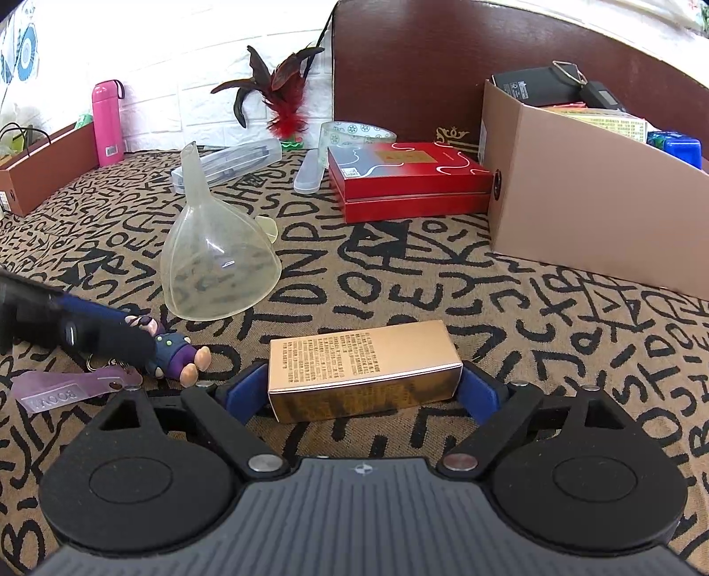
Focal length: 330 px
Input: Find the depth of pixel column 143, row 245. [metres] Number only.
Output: 0.251
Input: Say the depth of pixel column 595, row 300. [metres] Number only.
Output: 0.197
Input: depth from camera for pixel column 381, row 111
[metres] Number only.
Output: 0.439
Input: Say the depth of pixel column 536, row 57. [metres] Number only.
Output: 0.325
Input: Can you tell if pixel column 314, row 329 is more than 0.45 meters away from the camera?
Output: no
